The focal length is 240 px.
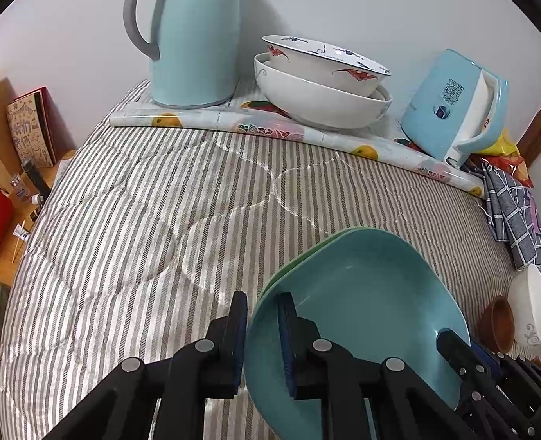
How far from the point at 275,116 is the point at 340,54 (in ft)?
0.62

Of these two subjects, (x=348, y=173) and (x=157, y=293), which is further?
(x=348, y=173)

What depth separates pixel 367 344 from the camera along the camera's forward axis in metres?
0.14

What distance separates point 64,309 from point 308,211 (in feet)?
0.78

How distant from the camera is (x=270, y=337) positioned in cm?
11.5

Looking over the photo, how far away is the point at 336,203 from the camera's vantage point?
0.789ft

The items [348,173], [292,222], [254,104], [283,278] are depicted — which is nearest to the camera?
[283,278]

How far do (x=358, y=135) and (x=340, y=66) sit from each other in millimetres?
106

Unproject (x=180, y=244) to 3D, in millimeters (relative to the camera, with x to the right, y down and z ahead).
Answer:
(-73, 19, 186)

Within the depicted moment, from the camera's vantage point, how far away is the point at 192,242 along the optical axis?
189 mm

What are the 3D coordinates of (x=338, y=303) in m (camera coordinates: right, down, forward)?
(0.046, 0.055, 0.147)

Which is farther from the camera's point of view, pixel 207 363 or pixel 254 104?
pixel 254 104

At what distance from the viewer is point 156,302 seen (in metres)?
0.15

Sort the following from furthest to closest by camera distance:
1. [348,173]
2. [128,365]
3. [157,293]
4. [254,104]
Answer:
[254,104] → [348,173] → [157,293] → [128,365]

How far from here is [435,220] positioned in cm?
26.1

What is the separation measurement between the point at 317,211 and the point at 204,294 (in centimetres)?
12.9

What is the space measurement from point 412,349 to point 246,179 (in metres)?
0.21

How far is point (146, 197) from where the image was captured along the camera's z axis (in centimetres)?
20.6

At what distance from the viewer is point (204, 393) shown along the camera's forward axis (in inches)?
2.40

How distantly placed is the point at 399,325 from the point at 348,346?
46 mm

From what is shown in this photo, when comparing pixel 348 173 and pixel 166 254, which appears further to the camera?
pixel 348 173

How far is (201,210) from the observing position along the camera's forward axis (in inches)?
8.14

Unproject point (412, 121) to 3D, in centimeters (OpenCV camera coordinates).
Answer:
(24.9, -17.7, 34.6)
